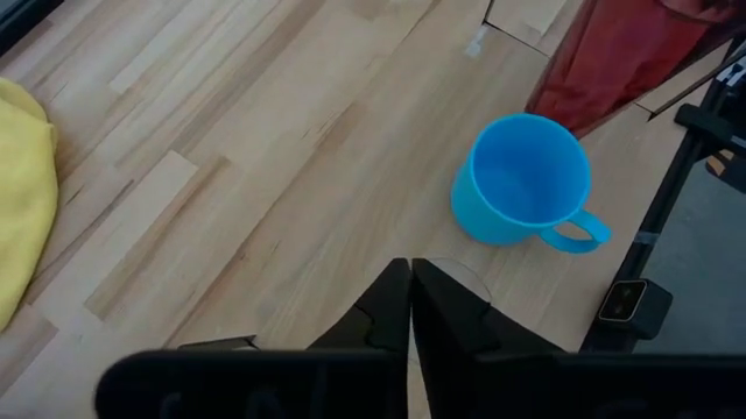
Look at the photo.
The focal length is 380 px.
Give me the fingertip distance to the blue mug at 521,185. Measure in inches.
Close to 10.5 in.
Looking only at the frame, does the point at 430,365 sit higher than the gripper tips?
No.
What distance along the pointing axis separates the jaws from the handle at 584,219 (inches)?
6.3 in along the approach axis.
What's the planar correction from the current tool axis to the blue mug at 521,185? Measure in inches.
Shift 4.8 in right and 1.5 in down.
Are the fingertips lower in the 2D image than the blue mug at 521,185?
Yes.
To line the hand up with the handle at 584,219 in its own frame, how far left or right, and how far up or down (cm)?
Shift 14.2 cm right and 4.3 cm down.
